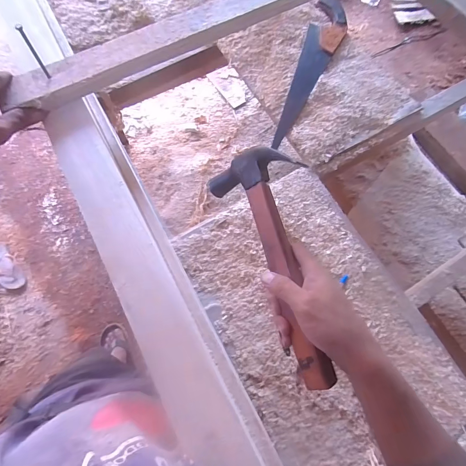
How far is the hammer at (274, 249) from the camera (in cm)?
34.1
